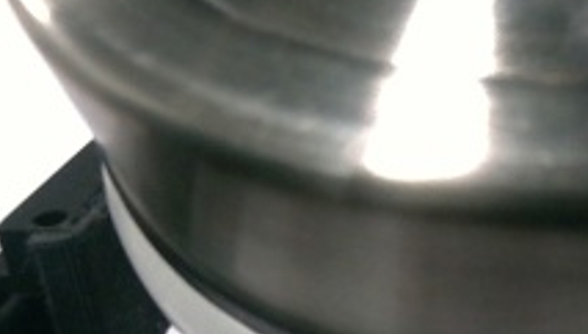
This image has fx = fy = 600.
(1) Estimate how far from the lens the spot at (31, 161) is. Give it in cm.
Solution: Depth: 28.5 cm.
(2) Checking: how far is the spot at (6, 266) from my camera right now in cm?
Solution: It's 8.3 cm away.
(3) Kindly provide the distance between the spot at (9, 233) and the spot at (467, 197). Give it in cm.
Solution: They're about 6.1 cm apart.
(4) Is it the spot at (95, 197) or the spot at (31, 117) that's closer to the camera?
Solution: The spot at (95, 197) is nearer.
